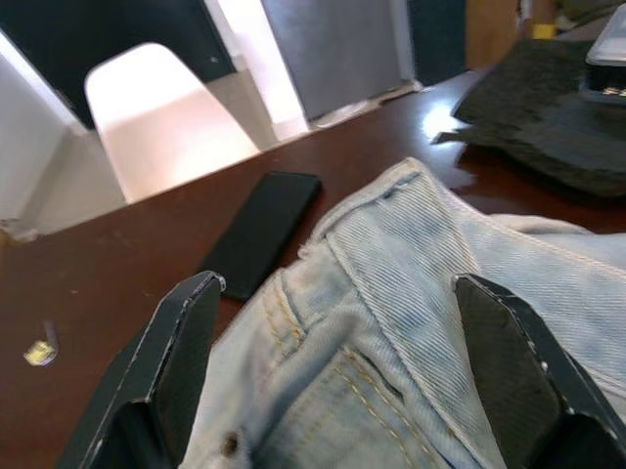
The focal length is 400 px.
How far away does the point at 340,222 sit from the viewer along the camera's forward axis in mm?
138

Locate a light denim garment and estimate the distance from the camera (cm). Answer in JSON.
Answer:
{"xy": [411, 294], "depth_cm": 12.1}

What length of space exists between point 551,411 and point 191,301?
0.070 meters

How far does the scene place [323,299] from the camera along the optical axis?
0.132 meters

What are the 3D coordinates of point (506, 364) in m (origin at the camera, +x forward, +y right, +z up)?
(0.083, 0.039, -0.027)

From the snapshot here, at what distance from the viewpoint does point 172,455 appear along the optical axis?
0.242ft

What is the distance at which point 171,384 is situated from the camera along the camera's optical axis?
0.073 metres

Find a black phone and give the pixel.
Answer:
(259,234)

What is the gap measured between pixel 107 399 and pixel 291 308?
72 millimetres

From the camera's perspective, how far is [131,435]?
0.215ft

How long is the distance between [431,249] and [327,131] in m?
0.332

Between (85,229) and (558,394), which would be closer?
(558,394)

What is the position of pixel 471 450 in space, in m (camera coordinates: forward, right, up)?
(0.098, 0.038, -0.053)

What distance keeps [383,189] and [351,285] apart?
35 millimetres

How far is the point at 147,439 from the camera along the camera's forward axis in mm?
69

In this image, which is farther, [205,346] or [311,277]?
[311,277]

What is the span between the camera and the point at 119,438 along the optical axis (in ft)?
0.207

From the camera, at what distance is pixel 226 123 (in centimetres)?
87.7

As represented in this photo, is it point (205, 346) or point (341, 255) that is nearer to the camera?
point (205, 346)
